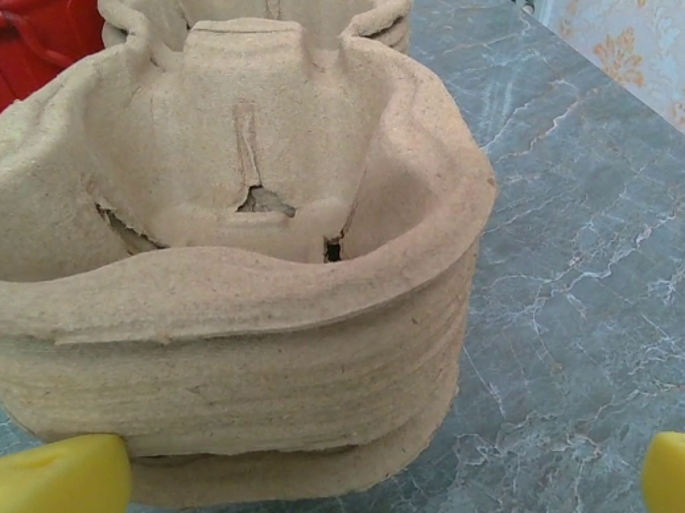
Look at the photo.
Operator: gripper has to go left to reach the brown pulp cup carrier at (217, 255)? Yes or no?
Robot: yes
